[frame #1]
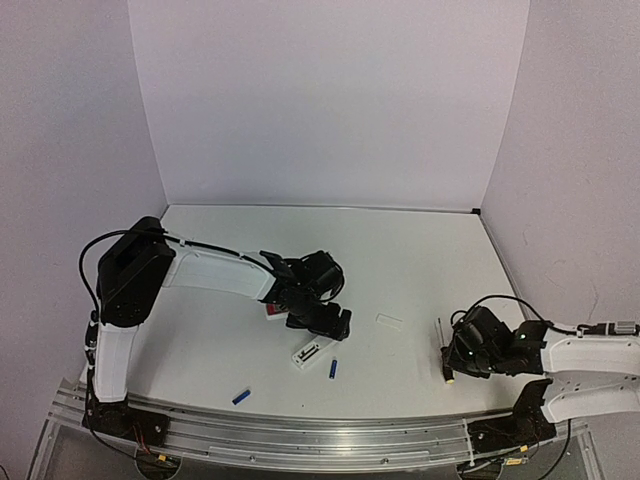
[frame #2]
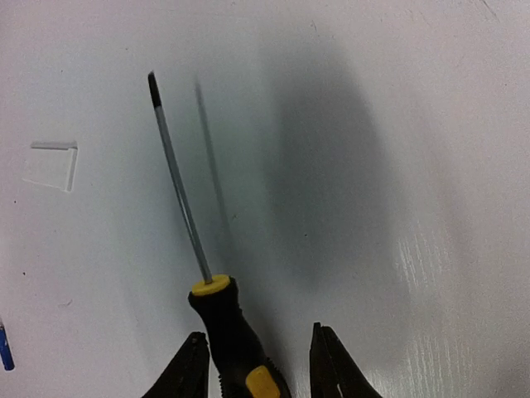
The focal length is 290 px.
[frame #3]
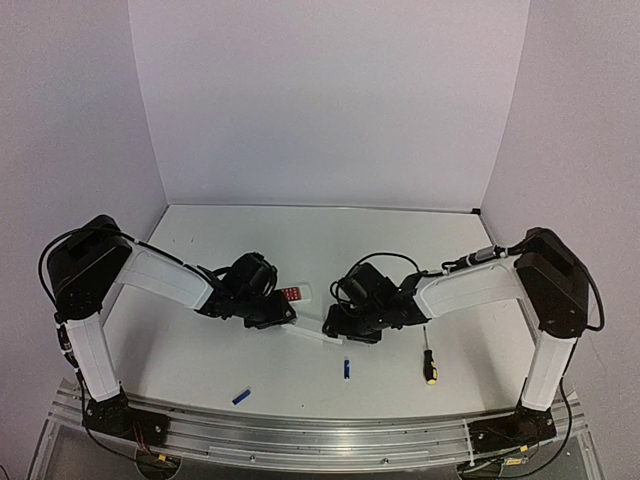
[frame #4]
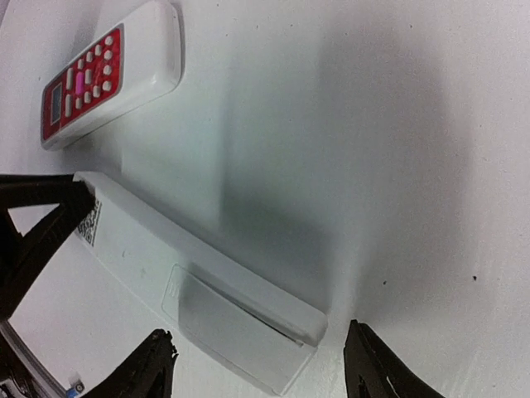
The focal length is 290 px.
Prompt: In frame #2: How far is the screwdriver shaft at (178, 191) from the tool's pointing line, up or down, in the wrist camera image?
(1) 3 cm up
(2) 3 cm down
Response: 1

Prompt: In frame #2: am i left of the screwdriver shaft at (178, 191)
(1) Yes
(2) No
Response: 2

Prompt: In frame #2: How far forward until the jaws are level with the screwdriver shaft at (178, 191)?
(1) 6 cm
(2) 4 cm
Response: 1

